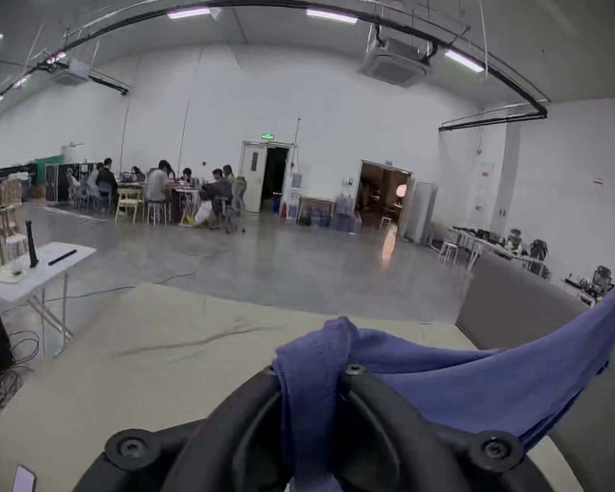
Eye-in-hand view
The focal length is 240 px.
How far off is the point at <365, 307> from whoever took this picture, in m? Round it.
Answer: 2.4 m
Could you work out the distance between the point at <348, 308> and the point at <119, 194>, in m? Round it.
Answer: 4.8 m
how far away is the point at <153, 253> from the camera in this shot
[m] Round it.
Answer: 2.8 m
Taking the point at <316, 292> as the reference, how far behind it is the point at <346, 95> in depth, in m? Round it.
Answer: 3.3 m
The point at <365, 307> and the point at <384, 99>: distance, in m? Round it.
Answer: 6.5 m
